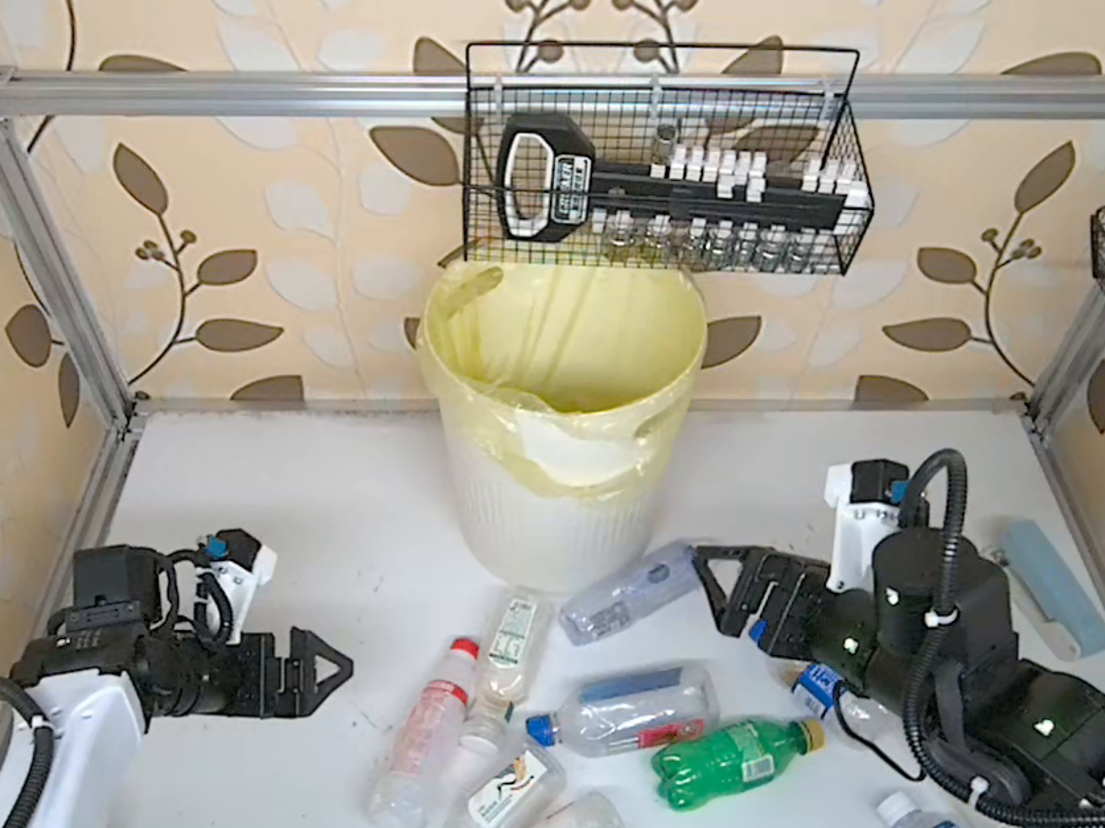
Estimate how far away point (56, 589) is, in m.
1.118
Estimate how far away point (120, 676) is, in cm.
58.6
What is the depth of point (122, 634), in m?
0.616
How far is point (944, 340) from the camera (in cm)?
117.5
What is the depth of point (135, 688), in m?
0.607
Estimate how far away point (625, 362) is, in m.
1.040
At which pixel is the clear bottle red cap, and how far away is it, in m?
(419, 753), 0.876 m
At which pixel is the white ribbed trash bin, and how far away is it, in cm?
(563, 450), 83.7 cm
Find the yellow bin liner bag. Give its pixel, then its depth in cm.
(590, 374), 105.9 cm
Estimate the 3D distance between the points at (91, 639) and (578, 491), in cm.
42.8
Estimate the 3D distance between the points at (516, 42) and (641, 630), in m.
0.588
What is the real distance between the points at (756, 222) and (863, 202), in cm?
9.0
